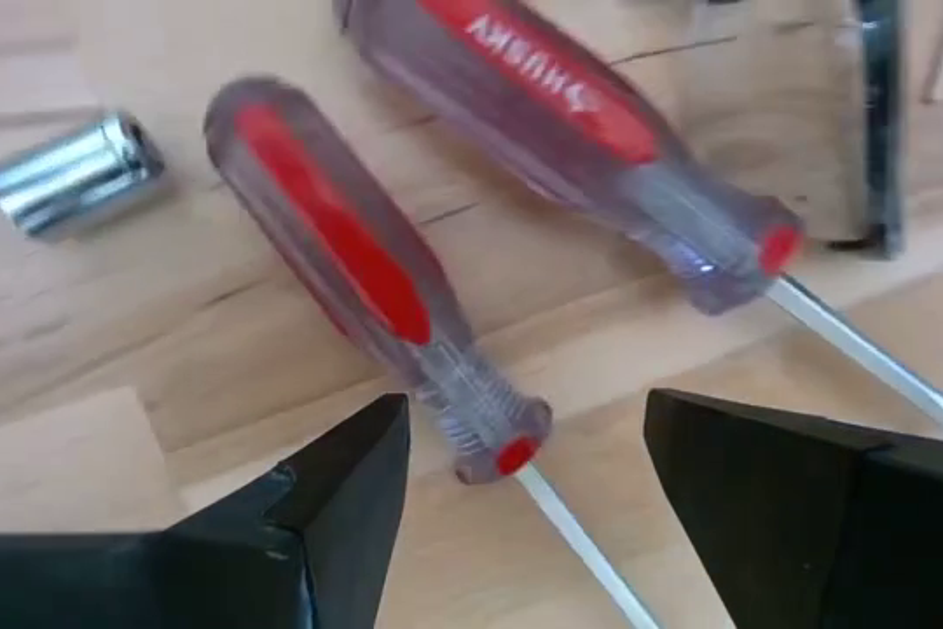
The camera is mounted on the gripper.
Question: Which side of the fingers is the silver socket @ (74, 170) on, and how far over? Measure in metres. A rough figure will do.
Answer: left 0.08 m

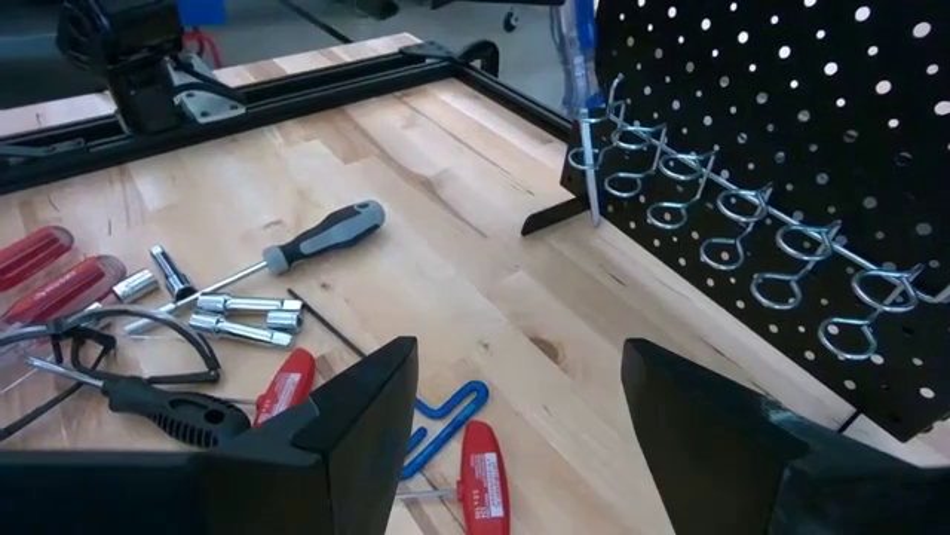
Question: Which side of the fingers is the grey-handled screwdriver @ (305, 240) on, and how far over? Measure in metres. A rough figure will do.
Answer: left 0.15 m

